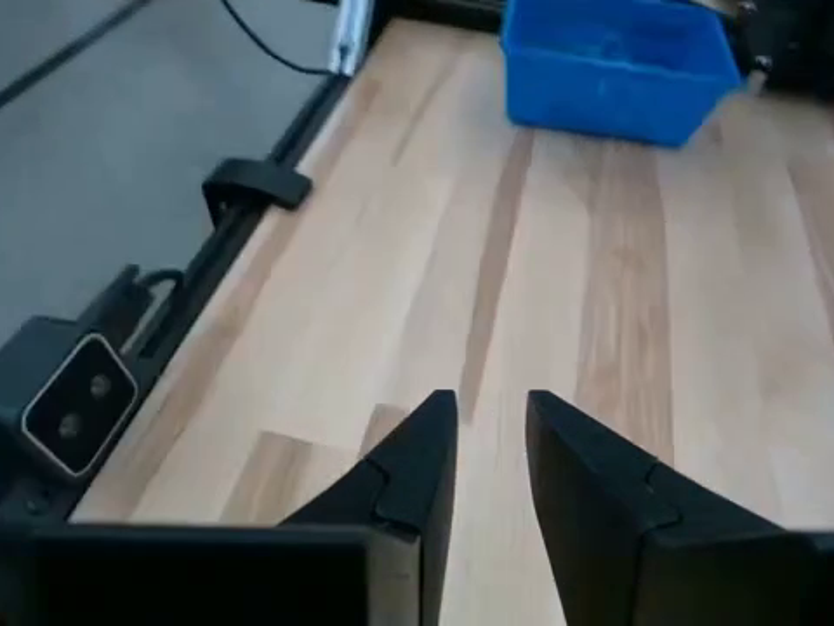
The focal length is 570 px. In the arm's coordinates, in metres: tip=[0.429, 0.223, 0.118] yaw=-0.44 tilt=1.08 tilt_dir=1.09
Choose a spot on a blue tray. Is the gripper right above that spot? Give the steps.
Blue tray: pixel (621, 70)
Where the gripper would land: (446, 600)
Offset right in the image ≈ 0.108 m
Offset up in the image ≈ 0.293 m
Image right, in the arm's axes = (cos(yaw), sin(yaw)) = (cos(-0.44), sin(-0.44)) = (0.905, -0.426)
Image up, in the arm's axes = (-sin(yaw), cos(yaw)) = (0.426, 0.905)
Move = offset right × image right + offset up × image up = 0.108 × (0.905, -0.426) + 0.293 × (0.426, 0.905) = (0.223, 0.219) m
New position = tip + move = (0.429, 0.223) + (0.223, 0.219) = (0.652, 0.442) m
Distance to move = √(0.223² + 0.219²) = 0.313 m
Lined up (within 0.02 m)? 0.313 ≥ 0.02, so no
